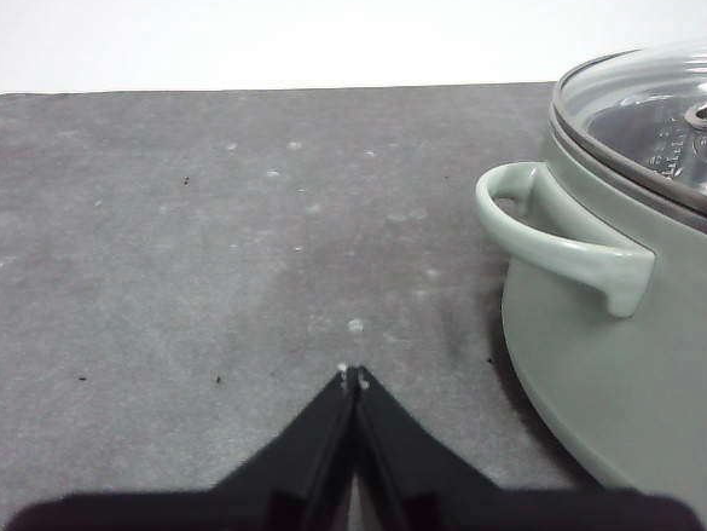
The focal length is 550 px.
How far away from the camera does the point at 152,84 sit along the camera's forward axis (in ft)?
2.407

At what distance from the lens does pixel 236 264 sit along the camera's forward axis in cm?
39.1

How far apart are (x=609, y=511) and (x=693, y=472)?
0.505ft

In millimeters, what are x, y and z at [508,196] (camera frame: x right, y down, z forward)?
(64, -28, 226)

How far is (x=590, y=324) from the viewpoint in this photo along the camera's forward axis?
0.198 meters

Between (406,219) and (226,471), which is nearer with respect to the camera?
(226,471)

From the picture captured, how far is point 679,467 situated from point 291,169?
16.28 inches

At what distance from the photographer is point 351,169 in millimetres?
522

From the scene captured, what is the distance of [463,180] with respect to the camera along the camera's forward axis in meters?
0.497

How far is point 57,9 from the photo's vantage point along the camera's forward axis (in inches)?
26.78

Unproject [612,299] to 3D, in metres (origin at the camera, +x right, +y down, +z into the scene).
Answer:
(0.083, 0.011, 0.177)

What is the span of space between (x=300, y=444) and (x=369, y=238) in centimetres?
33.1

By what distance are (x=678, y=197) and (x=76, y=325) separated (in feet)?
1.054

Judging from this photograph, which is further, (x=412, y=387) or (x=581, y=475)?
(x=412, y=387)

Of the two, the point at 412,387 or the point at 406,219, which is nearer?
the point at 412,387

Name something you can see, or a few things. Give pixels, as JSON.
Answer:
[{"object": "lid", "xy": [647, 115]}]

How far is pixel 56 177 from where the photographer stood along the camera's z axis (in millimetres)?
516

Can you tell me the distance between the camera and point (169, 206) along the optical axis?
1.527 feet
